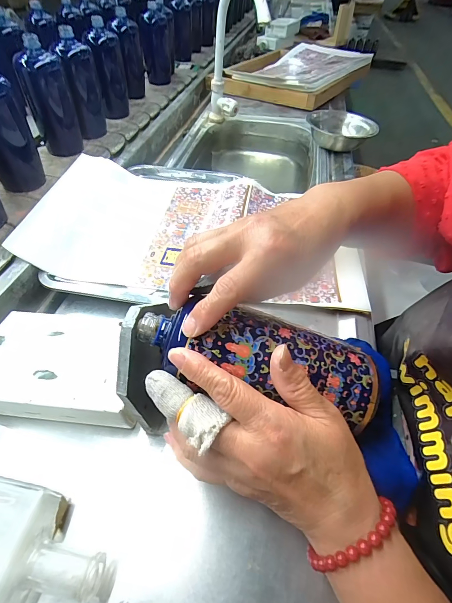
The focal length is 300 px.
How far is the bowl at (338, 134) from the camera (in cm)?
73.8
